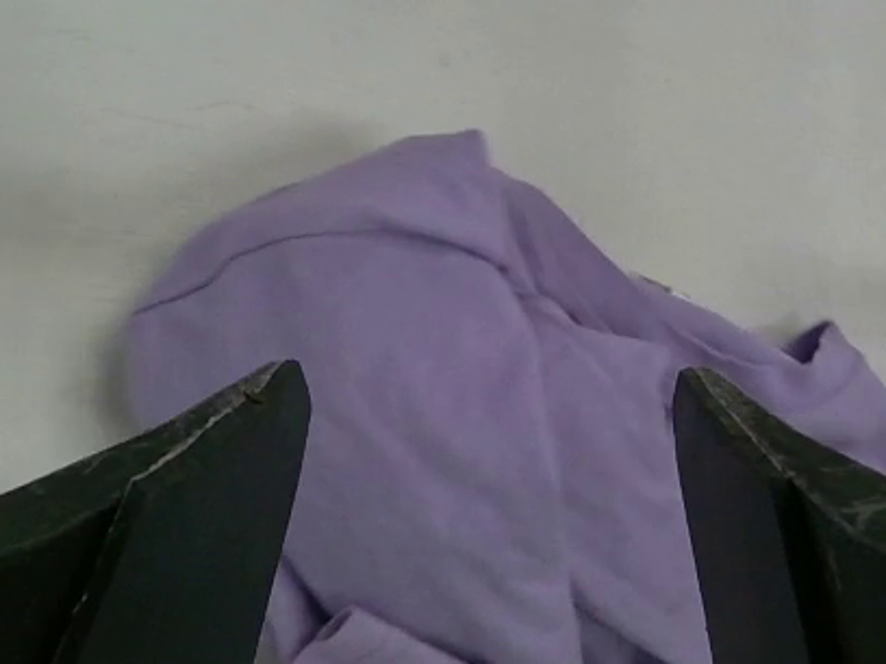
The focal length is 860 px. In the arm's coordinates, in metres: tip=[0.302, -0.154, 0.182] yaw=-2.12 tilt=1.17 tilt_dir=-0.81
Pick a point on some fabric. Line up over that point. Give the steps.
Fabric: at (487, 630)
Going straight down, the gripper lands at: (246, 423)
Gap right in the picture ≈ 0.057 m
Gap up in the picture ≈ -0.061 m
Picture right, in the arm's axes = (cos(yaw), sin(yaw)) = (cos(-2.12), sin(-2.12)) = (-0.522, -0.853)
Picture up, in the arm's axes = (-sin(yaw), cos(yaw)) = (0.853, -0.522)
Move = gap right × picture right + gap up × picture up = 0.057 × (-0.522, -0.853) + (-0.061) × (0.853, -0.522) = (-0.082, -0.017) m
New position = tip + move = (0.302, -0.154) + (-0.082, -0.017) = (0.220, -0.171) m
Length of the move = √((-0.082)² + (-0.017)²) = 0.084 m
Lined up already (within 0.02 m)? 0.084 ≥ 0.02, so no
